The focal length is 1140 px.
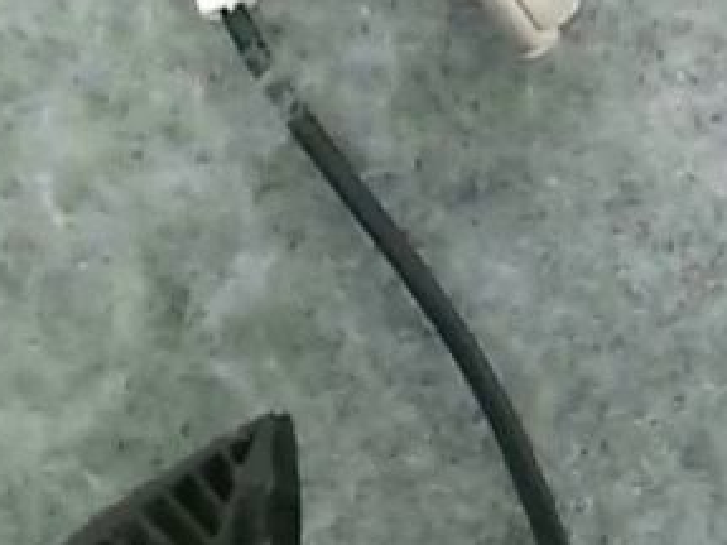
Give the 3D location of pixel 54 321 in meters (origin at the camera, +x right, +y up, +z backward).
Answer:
(-0.035, -0.006, -0.131)

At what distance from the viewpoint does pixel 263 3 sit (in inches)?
5.53

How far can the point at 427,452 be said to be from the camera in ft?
0.445

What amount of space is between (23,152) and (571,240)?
0.067m

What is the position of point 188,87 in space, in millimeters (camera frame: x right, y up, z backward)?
(-21, 22, -137)

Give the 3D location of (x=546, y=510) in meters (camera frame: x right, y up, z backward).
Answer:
(0.022, -0.028, -0.134)

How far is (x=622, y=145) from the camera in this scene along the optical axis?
0.479ft

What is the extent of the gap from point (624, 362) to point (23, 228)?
74 mm

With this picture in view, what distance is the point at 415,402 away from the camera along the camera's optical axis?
0.447ft

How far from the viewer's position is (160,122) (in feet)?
0.447

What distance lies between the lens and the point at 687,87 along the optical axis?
0.488 feet

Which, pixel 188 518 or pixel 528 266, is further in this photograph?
pixel 528 266

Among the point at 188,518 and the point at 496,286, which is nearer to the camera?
the point at 188,518

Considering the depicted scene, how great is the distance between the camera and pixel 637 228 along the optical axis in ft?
0.475

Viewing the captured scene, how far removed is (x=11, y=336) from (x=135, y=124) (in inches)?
1.12

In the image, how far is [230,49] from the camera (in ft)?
0.456

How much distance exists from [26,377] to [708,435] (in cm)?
8.3

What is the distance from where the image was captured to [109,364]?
13.1 cm

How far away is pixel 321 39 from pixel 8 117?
38 millimetres

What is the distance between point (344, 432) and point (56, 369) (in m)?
0.034

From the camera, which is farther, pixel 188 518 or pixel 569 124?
pixel 569 124
